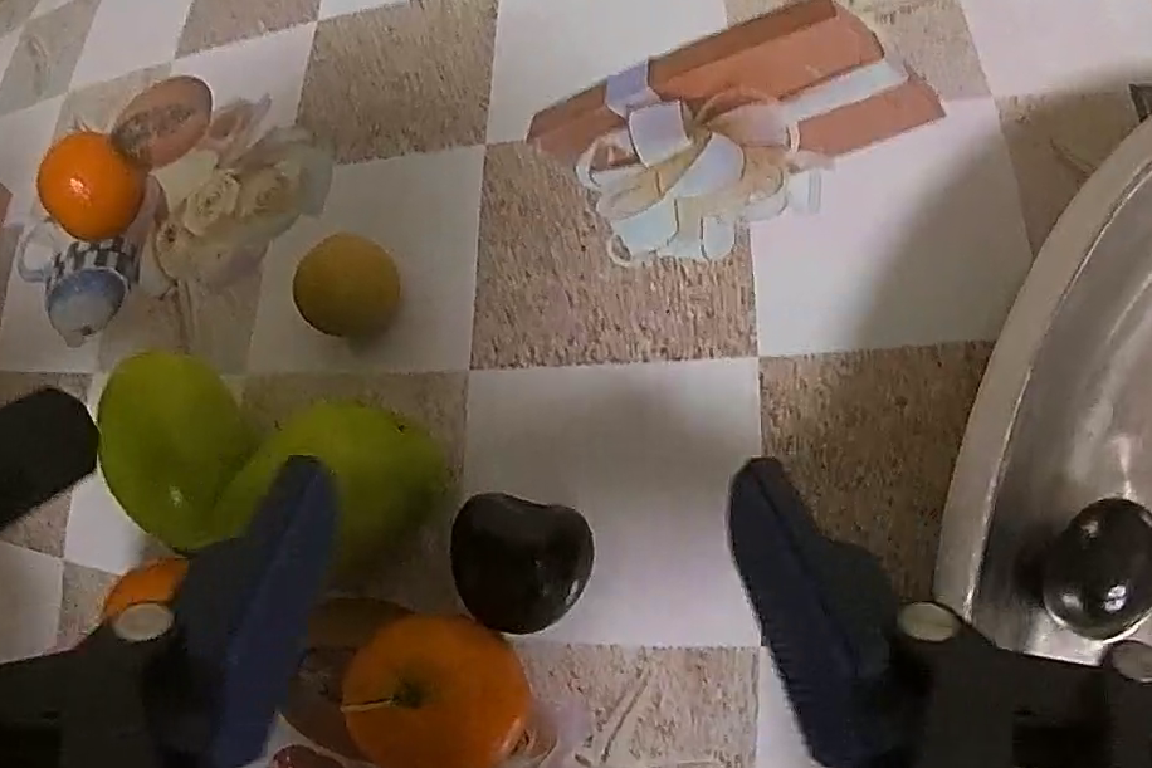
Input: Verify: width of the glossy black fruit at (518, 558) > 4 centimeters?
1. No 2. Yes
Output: 1.
